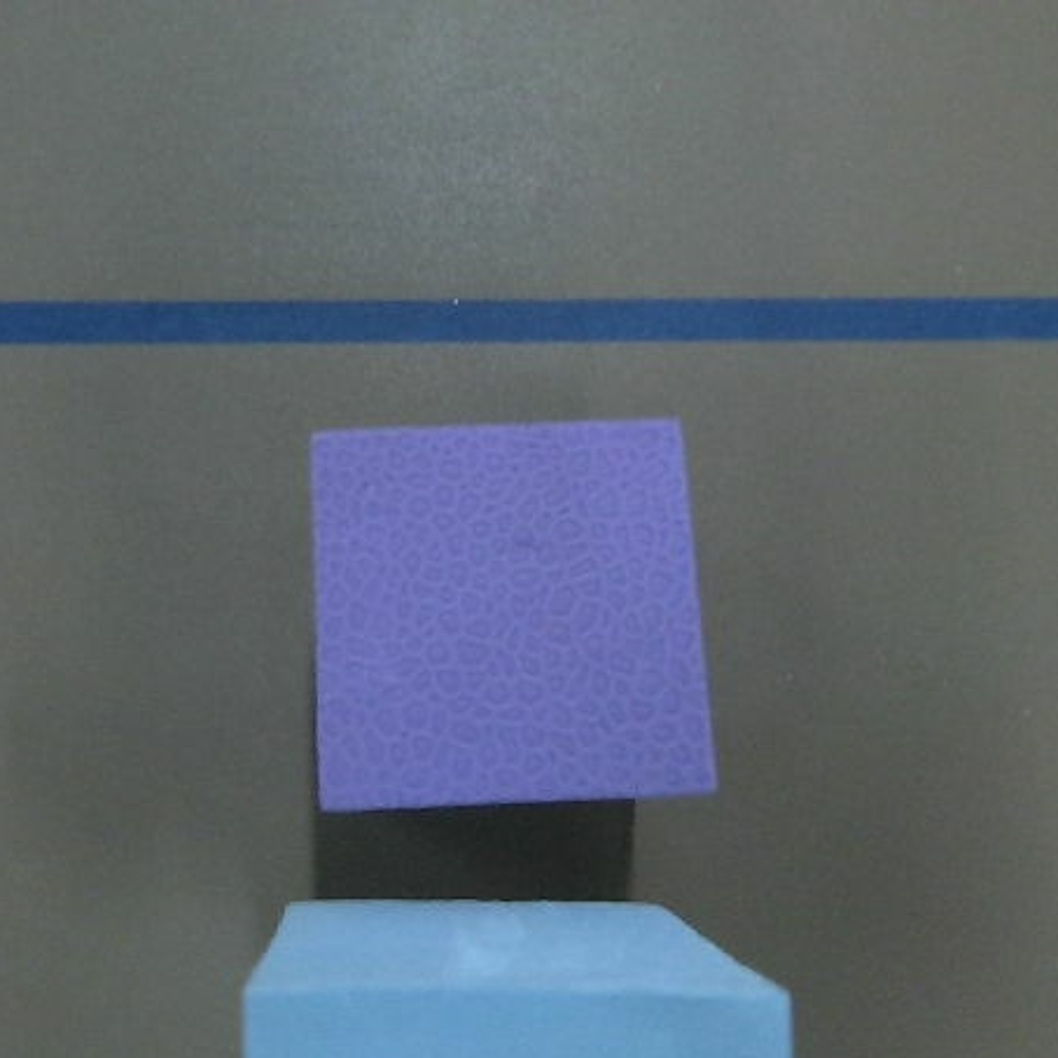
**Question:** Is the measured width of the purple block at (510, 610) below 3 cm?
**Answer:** Nope.

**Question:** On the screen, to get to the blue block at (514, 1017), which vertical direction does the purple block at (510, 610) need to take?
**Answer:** Down.

